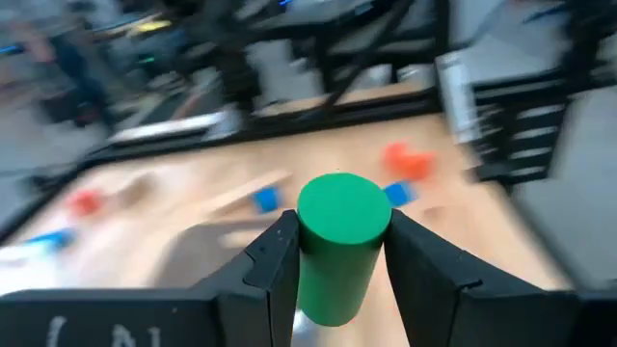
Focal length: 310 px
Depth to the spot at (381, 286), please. 30.4 centimeters
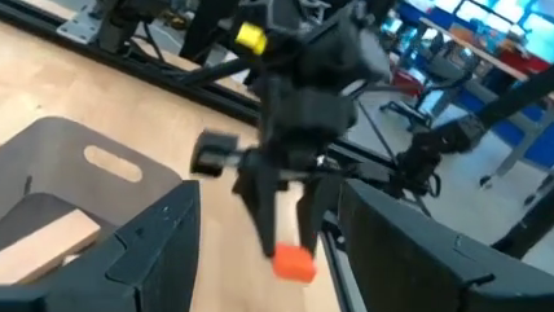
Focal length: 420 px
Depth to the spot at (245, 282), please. 41.9 centimeters
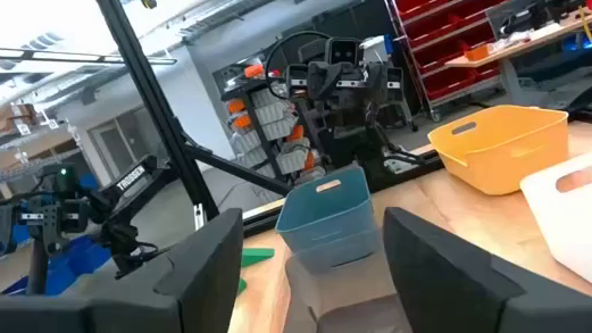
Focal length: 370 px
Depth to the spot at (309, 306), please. 45.8 centimeters
